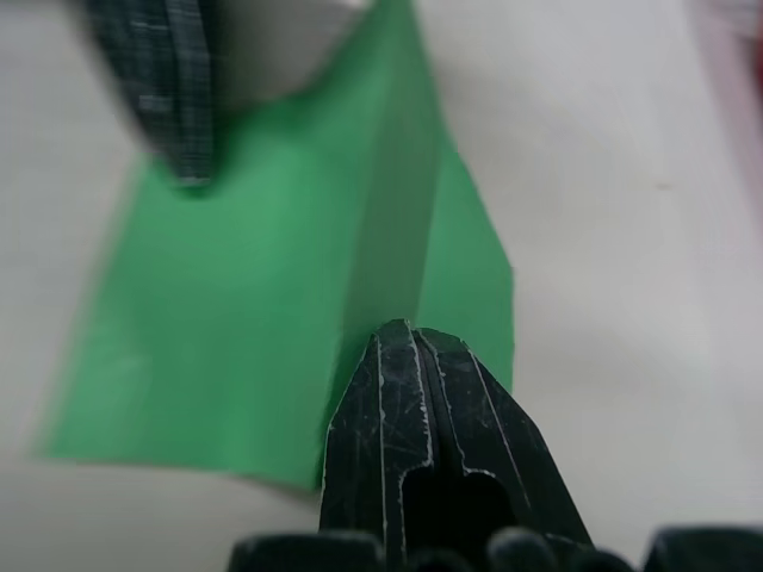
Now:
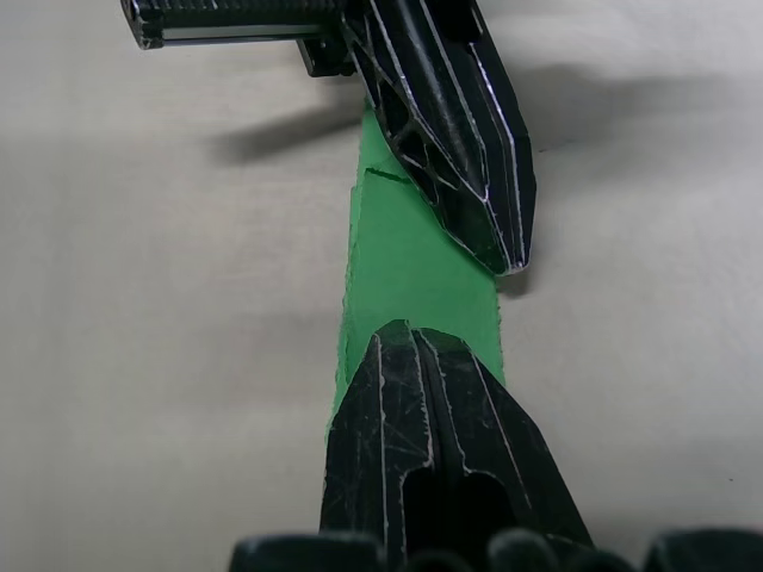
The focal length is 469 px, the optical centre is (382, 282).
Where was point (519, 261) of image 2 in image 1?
moved
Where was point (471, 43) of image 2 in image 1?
moved
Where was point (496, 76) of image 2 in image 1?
moved
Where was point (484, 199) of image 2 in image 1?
moved
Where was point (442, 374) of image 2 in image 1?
on the gripper
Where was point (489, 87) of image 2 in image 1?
moved
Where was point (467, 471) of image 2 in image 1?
on the gripper
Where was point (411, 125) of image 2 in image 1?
moved
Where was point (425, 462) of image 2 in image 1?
on the gripper
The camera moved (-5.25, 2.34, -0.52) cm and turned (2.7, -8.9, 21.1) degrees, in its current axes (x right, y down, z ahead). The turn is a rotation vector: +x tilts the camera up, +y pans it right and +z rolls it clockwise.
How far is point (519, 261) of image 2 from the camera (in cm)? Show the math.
Same point in image 1: it moved, so can't triangulate
Estimated depth ~ 10.6 cm
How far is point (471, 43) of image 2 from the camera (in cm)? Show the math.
Same point in image 1: it moved, so can't triangulate
Estimated depth ~ 10.7 cm
